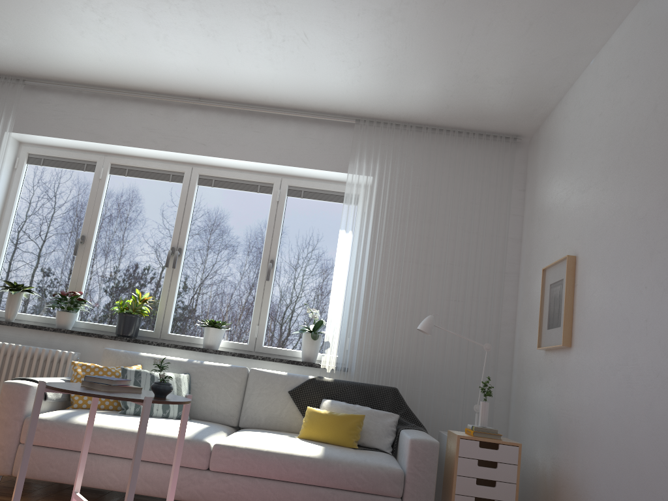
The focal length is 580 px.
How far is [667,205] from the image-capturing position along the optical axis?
239 centimetres

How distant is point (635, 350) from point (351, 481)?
1547 millimetres

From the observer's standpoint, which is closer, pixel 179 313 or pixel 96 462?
pixel 96 462

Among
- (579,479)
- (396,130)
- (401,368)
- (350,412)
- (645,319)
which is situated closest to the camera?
(645,319)

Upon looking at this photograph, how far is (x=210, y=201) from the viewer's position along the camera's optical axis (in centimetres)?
485

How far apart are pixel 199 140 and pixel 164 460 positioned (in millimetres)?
2587

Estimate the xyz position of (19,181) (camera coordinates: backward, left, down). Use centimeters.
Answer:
(-487, 264, -66)

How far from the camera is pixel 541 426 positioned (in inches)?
139

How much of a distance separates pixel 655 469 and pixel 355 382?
6.81ft

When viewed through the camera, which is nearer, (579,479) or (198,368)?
(579,479)

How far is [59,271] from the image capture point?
15.6ft

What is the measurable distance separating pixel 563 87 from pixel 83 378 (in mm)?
3616

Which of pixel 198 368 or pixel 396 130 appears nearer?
pixel 198 368

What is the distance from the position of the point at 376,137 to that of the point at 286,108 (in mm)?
766

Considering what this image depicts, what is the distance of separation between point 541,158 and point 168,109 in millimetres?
2963

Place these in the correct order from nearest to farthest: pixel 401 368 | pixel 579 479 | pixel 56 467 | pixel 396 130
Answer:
pixel 579 479, pixel 56 467, pixel 401 368, pixel 396 130

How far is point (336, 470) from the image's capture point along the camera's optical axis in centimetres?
308

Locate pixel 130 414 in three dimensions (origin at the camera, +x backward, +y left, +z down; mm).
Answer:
(-3510, 1233, 934)

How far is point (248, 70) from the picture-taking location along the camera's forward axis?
163 inches

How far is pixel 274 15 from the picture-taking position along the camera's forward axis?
11.3ft

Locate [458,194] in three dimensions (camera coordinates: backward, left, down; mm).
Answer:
(-4466, -965, -514)

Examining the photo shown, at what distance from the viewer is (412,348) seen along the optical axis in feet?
14.0

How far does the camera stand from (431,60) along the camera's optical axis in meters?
3.70
